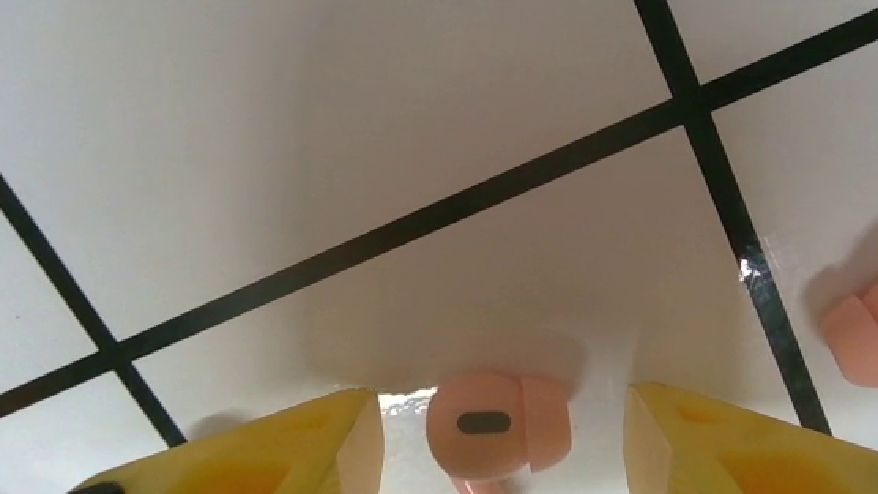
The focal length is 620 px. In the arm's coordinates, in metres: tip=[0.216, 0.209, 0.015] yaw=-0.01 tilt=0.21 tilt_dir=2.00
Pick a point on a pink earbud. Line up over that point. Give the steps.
Pink earbud: at (484, 422)
Spot straight below the gripper: (502, 418)
Gap right in the picture ≈ -0.002 m
Gap up in the picture ≈ 0.002 m
Picture right, in the arm's axes = (cos(yaw), sin(yaw)) = (cos(-0.01), sin(-0.01)) = (1.000, -0.010)
Picture up, in the arm's axes = (-sin(yaw), cos(yaw)) = (0.010, 1.000)
Move = gap right * picture right + gap up * picture up = -0.002 * (1.000, -0.010) + 0.002 * (0.010, 1.000) = (-0.002, 0.002) m
Goal = tip + move = (0.216, 0.209) + (-0.002, 0.002) = (0.214, 0.211) m
Length of the move = sqrt((-0.002)^2 + 0.002^2) = 0.003 m
Lined up to begin with (within 0.02 m)? 0.003 < 0.02, so yes
